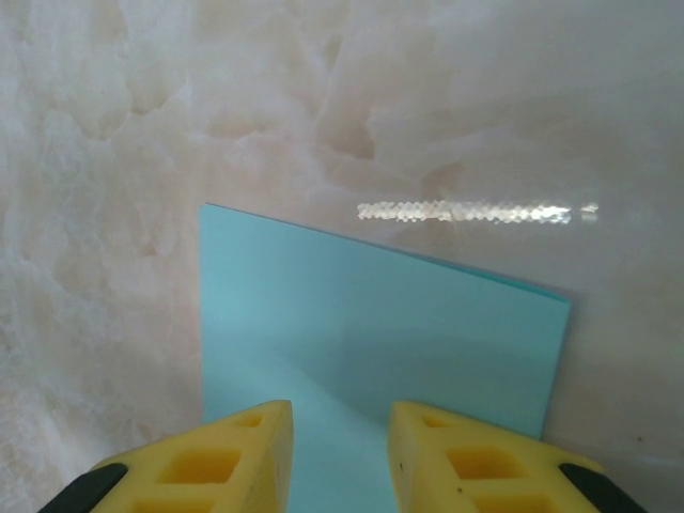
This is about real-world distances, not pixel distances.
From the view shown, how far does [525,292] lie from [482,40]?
4.3 cm

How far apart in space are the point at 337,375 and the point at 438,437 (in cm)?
3.3

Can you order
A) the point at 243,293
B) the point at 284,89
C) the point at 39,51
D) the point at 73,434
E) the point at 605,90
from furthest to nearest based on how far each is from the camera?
the point at 73,434 > the point at 39,51 > the point at 243,293 > the point at 284,89 > the point at 605,90

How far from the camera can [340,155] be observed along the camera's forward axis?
0.088 metres

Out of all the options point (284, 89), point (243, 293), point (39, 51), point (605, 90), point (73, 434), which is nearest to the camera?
point (605, 90)

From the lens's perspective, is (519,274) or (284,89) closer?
(519,274)

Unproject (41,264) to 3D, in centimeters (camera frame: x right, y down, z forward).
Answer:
(-13.6, 0.2, 18.8)

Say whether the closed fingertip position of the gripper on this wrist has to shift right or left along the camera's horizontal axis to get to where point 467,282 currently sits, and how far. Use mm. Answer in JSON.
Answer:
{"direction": "right", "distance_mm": 22}

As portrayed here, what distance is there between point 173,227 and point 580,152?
0.107 m

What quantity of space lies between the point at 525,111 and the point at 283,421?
71 millimetres

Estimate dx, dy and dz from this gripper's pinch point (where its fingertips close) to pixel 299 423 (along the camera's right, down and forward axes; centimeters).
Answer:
(-1.2, 0.7, 1.7)

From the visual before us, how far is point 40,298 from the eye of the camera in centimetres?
19.6

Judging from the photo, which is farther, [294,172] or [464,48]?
[294,172]

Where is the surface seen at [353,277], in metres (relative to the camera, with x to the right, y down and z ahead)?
(0.002, 0.004, 0.092)

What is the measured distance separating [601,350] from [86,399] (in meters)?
0.203

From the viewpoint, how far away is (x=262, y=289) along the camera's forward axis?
108 mm

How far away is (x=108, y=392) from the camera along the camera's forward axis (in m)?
0.173

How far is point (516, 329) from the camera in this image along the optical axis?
7.4 centimetres

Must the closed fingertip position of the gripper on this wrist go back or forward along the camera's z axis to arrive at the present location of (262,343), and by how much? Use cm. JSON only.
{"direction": "forward", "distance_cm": 1.9}

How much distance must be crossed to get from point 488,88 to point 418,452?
0.061 meters

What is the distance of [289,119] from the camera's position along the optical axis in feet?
0.308

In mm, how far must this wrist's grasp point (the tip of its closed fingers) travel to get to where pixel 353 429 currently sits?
8

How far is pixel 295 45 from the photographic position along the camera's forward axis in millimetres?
90

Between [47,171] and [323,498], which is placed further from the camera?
[47,171]

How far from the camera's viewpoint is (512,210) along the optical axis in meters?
0.071

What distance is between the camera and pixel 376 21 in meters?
0.078

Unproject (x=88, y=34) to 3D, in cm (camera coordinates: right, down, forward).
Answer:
(-8.2, -7.3, 13.3)
